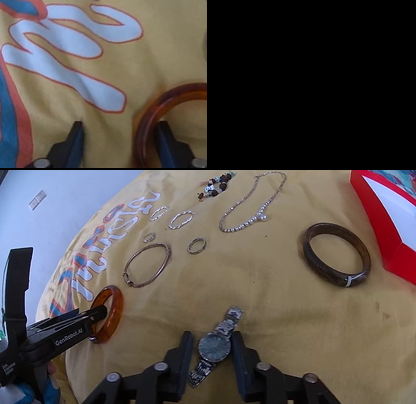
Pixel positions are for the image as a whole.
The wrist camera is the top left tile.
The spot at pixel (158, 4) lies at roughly 14.0 cm from the camera.
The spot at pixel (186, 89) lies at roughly 10.6 cm from the camera.
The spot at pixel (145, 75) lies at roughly 11.7 cm from the camera.
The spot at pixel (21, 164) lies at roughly 10.8 cm from the camera.
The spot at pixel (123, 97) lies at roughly 11.3 cm from the camera.
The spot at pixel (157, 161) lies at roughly 10.0 cm from the camera.
